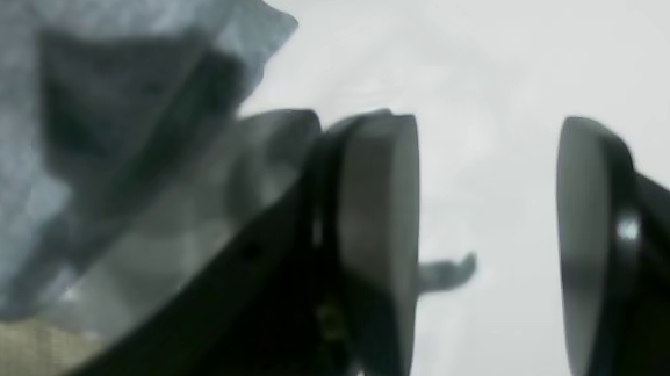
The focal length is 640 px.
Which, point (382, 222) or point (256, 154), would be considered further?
point (256, 154)

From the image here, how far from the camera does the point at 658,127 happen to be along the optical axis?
0.242 meters

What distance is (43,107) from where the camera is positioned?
13.6 cm

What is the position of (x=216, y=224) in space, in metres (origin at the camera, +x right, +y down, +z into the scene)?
(-0.032, 0.011, 0.195)

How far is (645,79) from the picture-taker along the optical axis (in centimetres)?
23.2

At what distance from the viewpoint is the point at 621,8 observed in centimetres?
21.7

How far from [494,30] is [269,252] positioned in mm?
146

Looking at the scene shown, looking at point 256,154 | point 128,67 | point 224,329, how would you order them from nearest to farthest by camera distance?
point 224,329
point 128,67
point 256,154

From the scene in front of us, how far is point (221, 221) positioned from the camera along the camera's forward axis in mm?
195

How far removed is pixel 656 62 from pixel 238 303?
0.215m

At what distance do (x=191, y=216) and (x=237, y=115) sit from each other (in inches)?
1.24

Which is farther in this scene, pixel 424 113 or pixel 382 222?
pixel 424 113

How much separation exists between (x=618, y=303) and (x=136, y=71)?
9.8 centimetres

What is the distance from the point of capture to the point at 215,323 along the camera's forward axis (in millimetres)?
74

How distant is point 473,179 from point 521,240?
0.116ft

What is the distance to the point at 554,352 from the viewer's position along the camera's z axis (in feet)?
0.843

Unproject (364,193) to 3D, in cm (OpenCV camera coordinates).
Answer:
(0.4, 0.1, 9.0)

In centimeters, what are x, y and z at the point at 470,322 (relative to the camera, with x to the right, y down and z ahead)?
(5.2, 5.1, 23.8)

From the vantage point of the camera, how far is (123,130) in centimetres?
14.1

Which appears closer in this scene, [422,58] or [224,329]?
[224,329]

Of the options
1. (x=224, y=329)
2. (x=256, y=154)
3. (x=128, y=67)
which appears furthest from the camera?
(x=256, y=154)

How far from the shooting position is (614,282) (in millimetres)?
81

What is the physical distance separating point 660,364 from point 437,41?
0.464 feet
